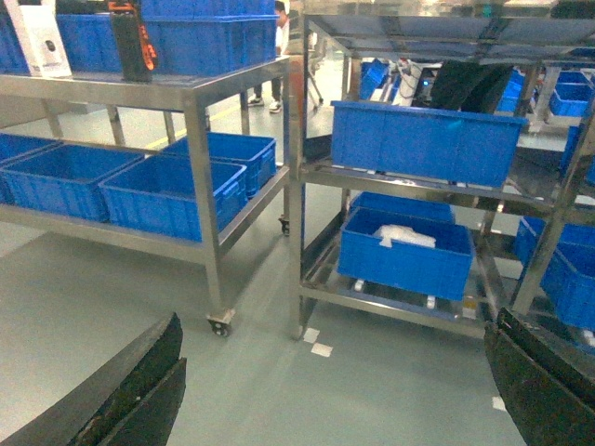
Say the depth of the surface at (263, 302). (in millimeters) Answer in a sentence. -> Looking through the camera, the surface at (263, 302) is about 1586 mm away.
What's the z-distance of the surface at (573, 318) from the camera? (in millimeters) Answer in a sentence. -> Looking through the camera, the surface at (573, 318) is about 1123 mm away.
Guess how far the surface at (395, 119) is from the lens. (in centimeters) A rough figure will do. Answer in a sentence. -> The estimated depth of the surface at (395, 119) from the camera is 97 cm.
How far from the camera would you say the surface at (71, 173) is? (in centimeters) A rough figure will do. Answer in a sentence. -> Measured from the camera, the surface at (71, 173) is 172 cm away.
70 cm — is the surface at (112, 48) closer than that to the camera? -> No.
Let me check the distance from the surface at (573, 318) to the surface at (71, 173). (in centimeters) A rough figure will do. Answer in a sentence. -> The 3D distance between the surface at (573, 318) and the surface at (71, 173) comes to 204 cm.
